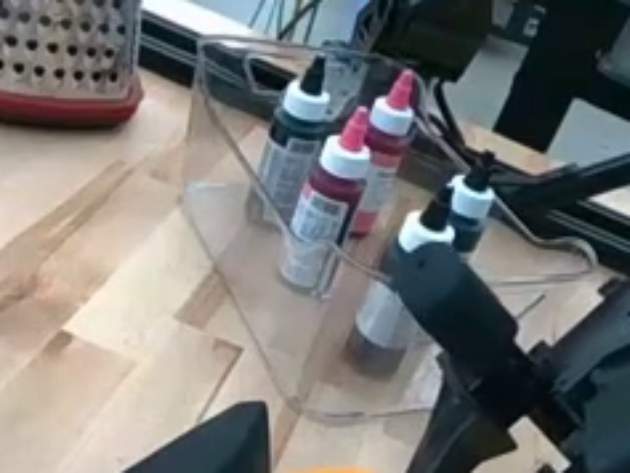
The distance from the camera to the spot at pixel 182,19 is 82.8 centimetres.
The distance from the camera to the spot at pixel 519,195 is 68.8 centimetres.
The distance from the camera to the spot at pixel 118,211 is 55.6 centimetres.
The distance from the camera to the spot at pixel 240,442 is 9.0 centimetres.
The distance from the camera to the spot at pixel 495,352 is 31.1 centimetres.
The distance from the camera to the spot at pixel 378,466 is 43.9 centimetres.
